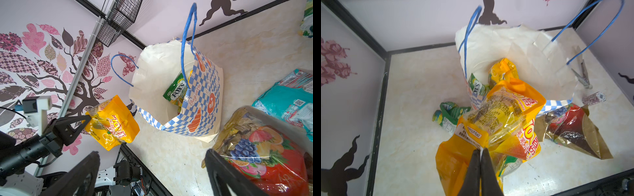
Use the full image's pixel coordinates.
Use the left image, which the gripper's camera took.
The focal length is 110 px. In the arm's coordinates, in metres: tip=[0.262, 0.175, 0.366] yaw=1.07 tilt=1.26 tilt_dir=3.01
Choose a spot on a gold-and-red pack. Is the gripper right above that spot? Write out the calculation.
Gold-and-red pack: at (264, 147)
Where the gripper would land: (249, 173)
Offset right in the picture ≈ 0.050 m
Offset up in the picture ≈ 0.040 m
Picture right, in the arm's axes = (cos(yaw), sin(yaw)) = (cos(1.07), sin(1.07)) = (0.480, 0.877)
Picture up, in the arm's axes = (-sin(yaw), cos(yaw)) = (-0.877, 0.480)
Move = offset right · picture right + offset up · picture up = 0.050 · (0.480, 0.877) + 0.040 · (-0.877, 0.480) = (-0.011, 0.063) m
New position = tip + move = (0.262, 0.175) + (-0.011, 0.063) = (0.251, 0.238) m
Distance to move = √((-0.011)² + 0.063²) = 0.064 m
Lined up (within 0.02 m)? 0.064 ≥ 0.02, so no
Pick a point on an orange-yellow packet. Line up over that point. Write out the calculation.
Orange-yellow packet: at (111, 123)
Where the gripper would land: (249, 173)
Offset right in the picture ≈ -0.222 m
Offset up in the picture ≈ 0.106 m
Picture right, in the arm's axes = (cos(yaw), sin(yaw)) = (cos(1.07), sin(1.07)) = (0.480, 0.877)
Picture up, in the arm's axes = (-sin(yaw), cos(yaw)) = (-0.877, 0.480)
Move = offset right · picture right + offset up · picture up = -0.222 · (0.480, 0.877) + 0.106 · (-0.877, 0.480) = (-0.200, -0.144) m
New position = tip + move = (0.262, 0.175) + (-0.200, -0.144) = (0.062, 0.031) m
Distance to move = √((-0.200)² + (-0.144)²) = 0.246 m
Lined up before the move (within 0.02 m)? 0.246 ≥ 0.02, so no
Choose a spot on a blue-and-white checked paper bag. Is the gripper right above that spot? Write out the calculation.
Blue-and-white checked paper bag: at (203, 105)
Where the gripper would land: (249, 173)
Offset right in the picture ≈ -0.010 m
Offset up in the picture ≈ 0.123 m
Picture right, in the arm's axes = (cos(yaw), sin(yaw)) = (cos(1.07), sin(1.07)) = (0.480, 0.877)
Picture up, in the arm's axes = (-sin(yaw), cos(yaw)) = (-0.877, 0.480)
Move = offset right · picture right + offset up · picture up = -0.010 · (0.480, 0.877) + 0.123 · (-0.877, 0.480) = (-0.113, 0.050) m
New position = tip + move = (0.262, 0.175) + (-0.113, 0.050) = (0.149, 0.225) m
Distance to move = √((-0.113)² + 0.050²) = 0.124 m
Lined up (within 0.02 m)? 0.124 ≥ 0.02, so no
